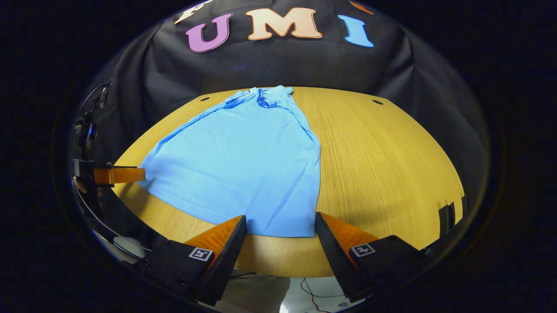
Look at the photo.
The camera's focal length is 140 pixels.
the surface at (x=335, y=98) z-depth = 17.7 in
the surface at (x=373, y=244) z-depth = 2.4 in
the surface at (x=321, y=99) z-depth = 17.3 in
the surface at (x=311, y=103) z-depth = 15.9 in
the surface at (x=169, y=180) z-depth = 7.5 in
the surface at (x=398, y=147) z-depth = 8.4 in
